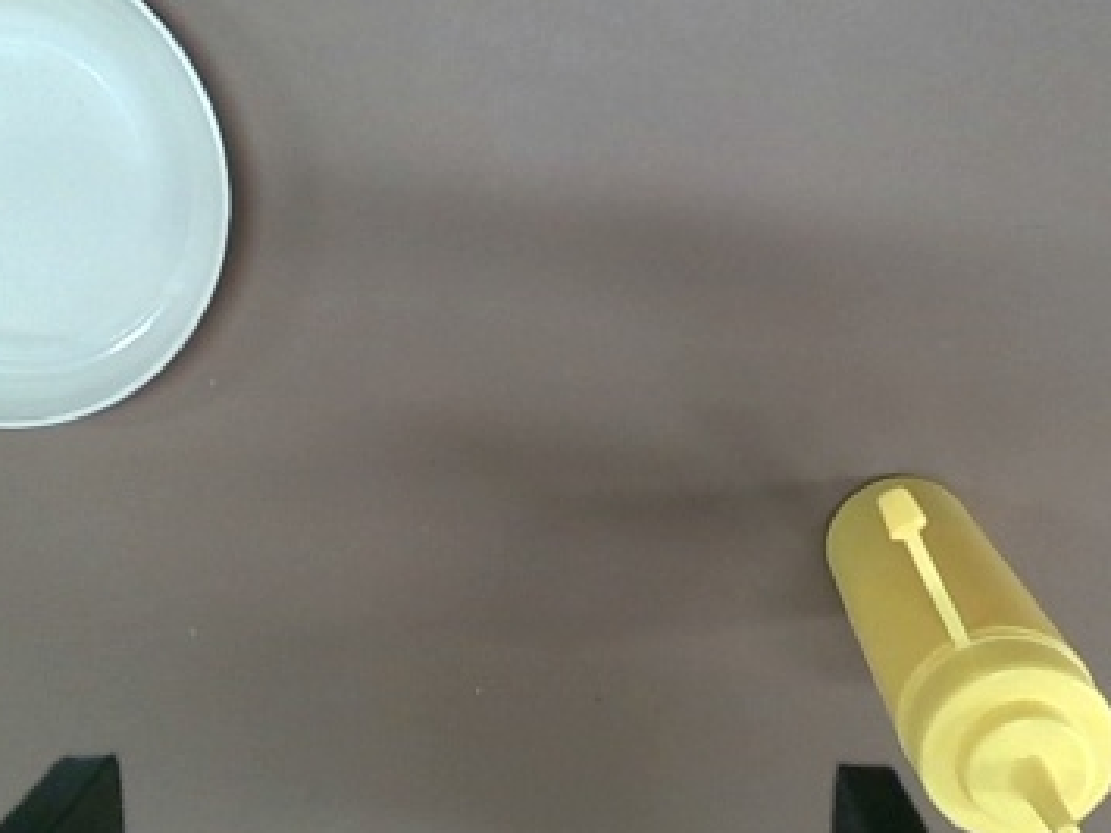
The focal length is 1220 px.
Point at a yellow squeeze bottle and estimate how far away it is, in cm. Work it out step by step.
Location: (1003, 715)
Edges: (890, 713), (1044, 618)
Size in pixels = sqrt((1044 - 890)^2 + (713 - 618)^2) = 181 px
Real size ≈ 5.9 cm
Distance from the camera = focal length * real size / size in pixels = 1220 * 5.9 / 181 = 39.8 cm
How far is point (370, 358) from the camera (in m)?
0.51
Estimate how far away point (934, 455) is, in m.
0.52
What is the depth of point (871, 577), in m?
0.46
